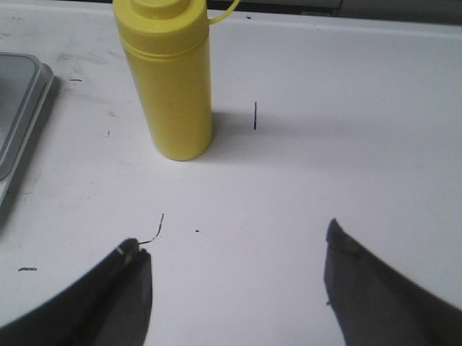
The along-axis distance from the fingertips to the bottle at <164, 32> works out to 138mm.
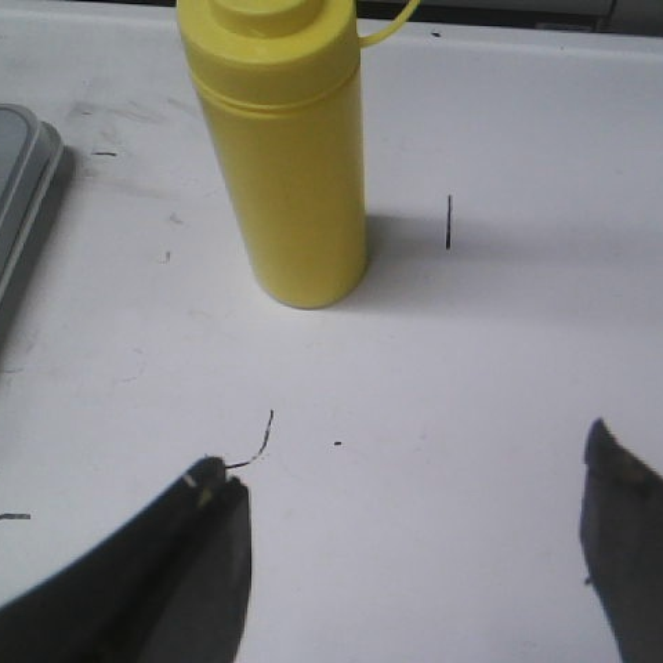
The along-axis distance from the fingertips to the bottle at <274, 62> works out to 138mm.
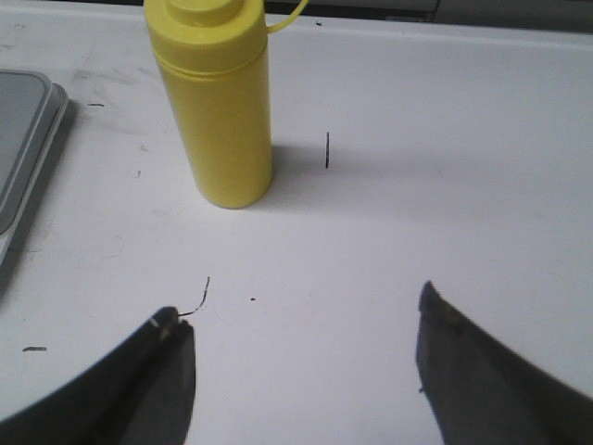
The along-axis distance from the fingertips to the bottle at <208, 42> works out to 137mm.
